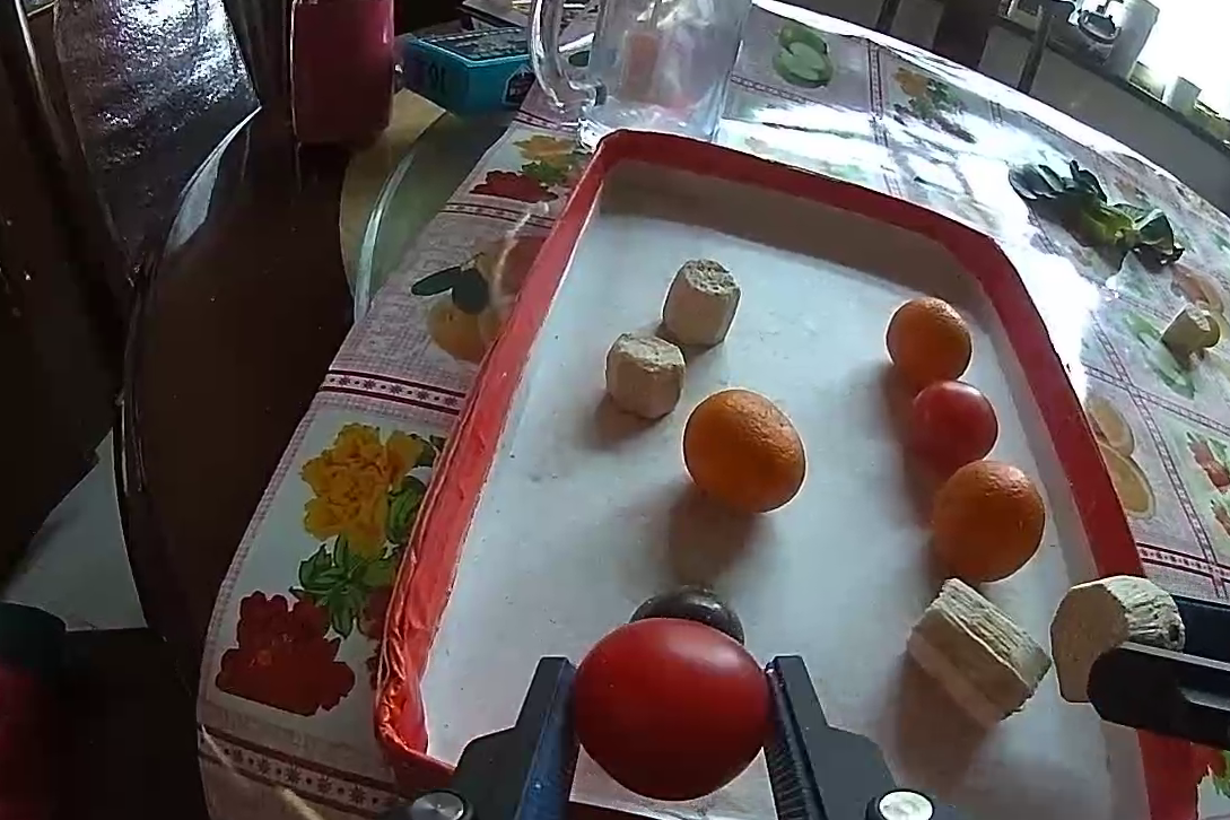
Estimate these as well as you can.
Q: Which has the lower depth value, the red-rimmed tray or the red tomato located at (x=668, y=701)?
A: the red tomato
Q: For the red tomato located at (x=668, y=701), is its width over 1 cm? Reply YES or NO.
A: YES
